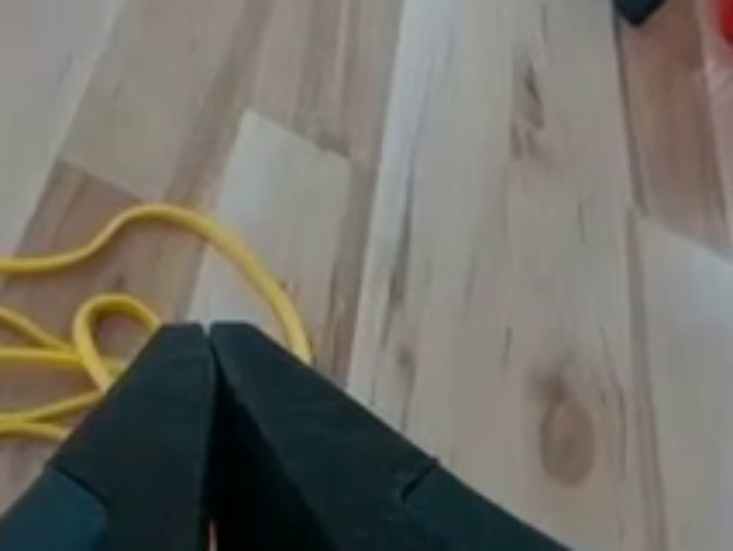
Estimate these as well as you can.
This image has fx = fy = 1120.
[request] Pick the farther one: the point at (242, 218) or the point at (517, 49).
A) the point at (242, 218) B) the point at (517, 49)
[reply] B
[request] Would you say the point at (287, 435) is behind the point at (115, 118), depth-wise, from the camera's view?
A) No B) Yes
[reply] A
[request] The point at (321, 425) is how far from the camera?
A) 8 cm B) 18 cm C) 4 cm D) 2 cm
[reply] A
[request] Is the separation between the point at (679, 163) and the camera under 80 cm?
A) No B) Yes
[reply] B
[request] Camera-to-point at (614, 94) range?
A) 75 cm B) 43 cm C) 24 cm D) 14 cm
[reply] B
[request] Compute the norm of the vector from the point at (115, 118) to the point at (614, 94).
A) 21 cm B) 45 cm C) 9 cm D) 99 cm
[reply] A
